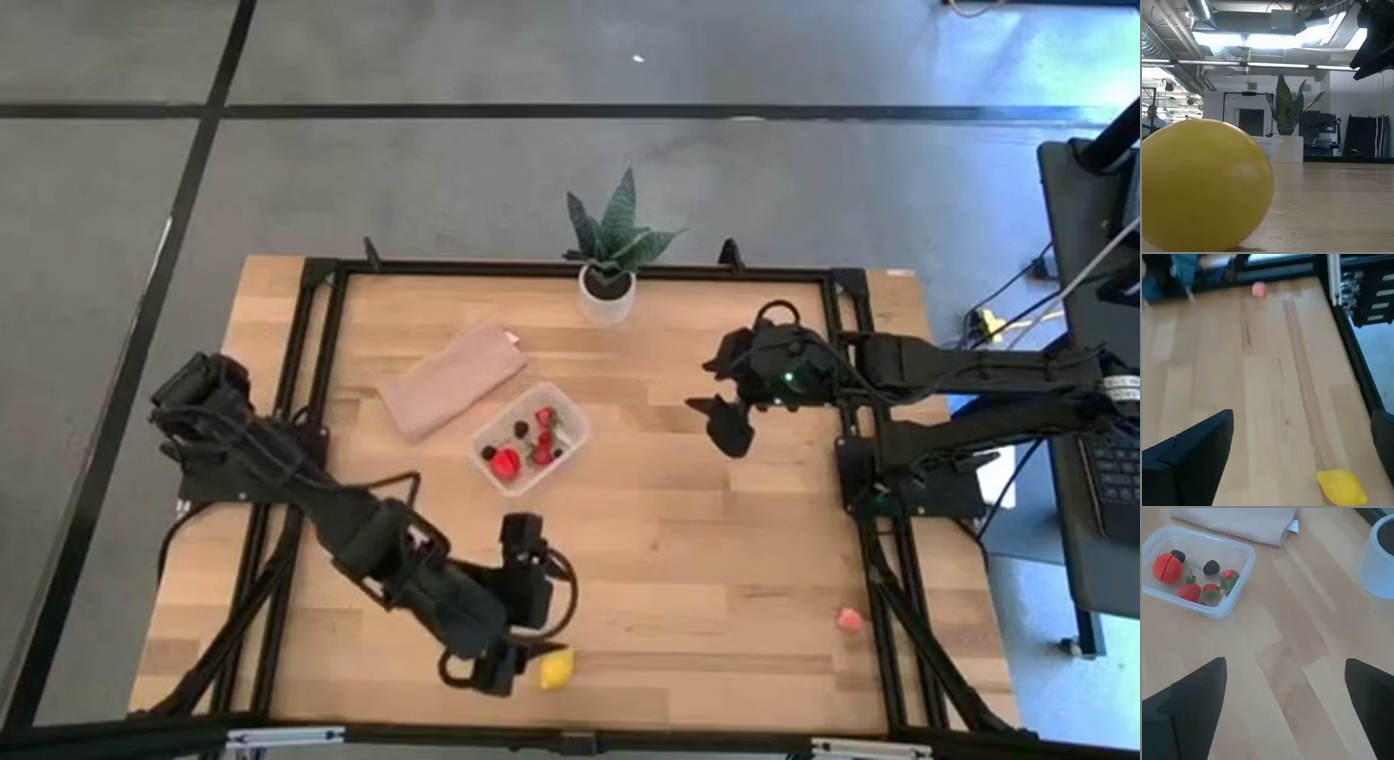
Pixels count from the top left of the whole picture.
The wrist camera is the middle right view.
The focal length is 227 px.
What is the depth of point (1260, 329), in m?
0.467
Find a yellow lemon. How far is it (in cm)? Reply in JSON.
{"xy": [1341, 487], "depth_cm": 27.4}
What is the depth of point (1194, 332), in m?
0.482
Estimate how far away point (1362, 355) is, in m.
0.403
